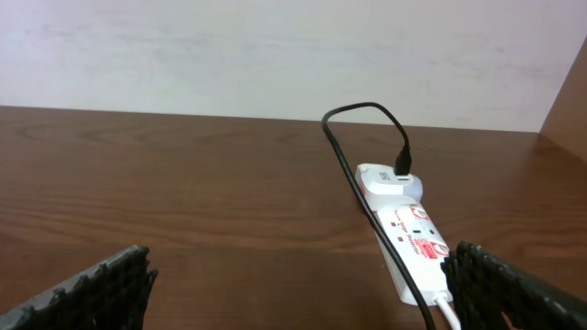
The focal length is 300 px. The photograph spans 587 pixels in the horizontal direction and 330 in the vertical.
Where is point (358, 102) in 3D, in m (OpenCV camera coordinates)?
(0.130, -0.125, 0.607)

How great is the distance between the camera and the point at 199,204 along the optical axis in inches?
14.87

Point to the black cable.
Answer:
(370,105)

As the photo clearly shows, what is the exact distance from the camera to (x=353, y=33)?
1.768 ft

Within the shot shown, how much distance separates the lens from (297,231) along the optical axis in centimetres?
34.5

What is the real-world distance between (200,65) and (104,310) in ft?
1.798

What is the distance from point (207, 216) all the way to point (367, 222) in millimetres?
191

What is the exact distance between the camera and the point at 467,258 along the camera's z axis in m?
0.088

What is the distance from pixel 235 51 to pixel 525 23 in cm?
52.3

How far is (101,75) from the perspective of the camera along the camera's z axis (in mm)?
560

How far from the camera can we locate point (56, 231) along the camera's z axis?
0.329 metres

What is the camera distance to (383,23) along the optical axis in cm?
53.3

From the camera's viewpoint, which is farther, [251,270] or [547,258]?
[547,258]

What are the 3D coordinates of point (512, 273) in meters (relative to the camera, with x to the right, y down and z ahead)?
(0.052, 0.026, 0.072)

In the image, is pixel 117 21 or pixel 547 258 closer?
pixel 547 258

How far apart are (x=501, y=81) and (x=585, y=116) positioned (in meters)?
0.148

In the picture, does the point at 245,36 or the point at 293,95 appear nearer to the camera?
the point at 245,36

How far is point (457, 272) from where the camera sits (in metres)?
0.094
